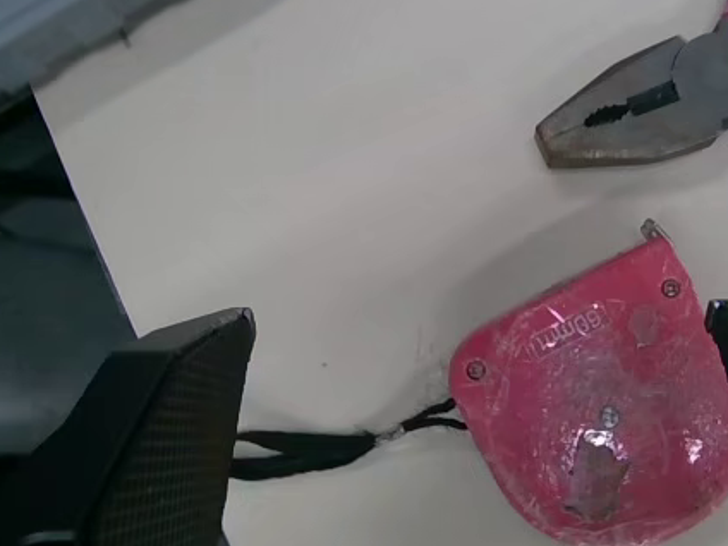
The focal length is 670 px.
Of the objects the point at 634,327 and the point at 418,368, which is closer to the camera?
the point at 634,327

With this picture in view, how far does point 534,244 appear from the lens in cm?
16.7

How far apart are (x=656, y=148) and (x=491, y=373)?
66mm

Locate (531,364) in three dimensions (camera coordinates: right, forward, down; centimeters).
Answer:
(3.7, 14.6, 2.0)

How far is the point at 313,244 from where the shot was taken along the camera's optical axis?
0.584 ft

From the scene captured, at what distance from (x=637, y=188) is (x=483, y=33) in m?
0.06

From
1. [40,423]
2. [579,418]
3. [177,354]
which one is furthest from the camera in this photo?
[40,423]

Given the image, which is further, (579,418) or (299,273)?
(299,273)

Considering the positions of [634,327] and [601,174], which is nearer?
[634,327]

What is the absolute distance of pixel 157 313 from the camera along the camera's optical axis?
0.18m

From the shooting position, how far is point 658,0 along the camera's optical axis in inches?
6.75

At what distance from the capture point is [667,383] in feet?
0.46

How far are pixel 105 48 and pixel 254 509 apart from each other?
136mm

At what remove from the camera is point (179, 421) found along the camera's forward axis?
7.5cm

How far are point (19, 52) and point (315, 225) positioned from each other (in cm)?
9.1

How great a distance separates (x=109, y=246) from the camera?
0.19m

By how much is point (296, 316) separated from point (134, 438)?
4.32 inches

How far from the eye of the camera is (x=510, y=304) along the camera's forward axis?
6.51 inches

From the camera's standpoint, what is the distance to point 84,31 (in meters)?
0.18

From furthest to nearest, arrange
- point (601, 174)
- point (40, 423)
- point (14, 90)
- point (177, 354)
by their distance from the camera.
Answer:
1. point (40, 423)
2. point (14, 90)
3. point (601, 174)
4. point (177, 354)

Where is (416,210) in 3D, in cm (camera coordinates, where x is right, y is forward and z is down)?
(1.4, 17.4, -1.7)

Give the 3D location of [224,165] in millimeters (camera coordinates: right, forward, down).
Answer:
(-38, 186, -30)
